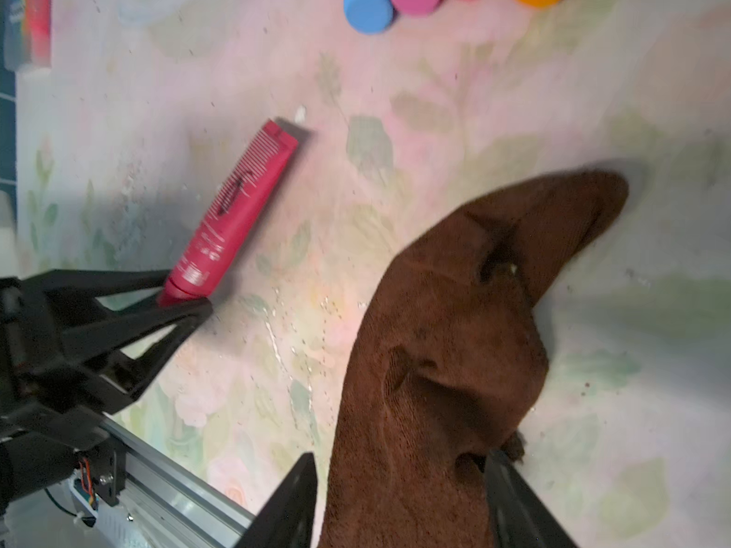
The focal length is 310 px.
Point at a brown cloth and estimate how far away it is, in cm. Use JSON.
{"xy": [445, 374], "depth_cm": 16.3}
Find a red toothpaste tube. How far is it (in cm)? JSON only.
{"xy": [195, 276], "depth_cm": 22.9}
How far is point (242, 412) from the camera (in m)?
0.270
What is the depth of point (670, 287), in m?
0.140
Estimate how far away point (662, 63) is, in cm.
13.9
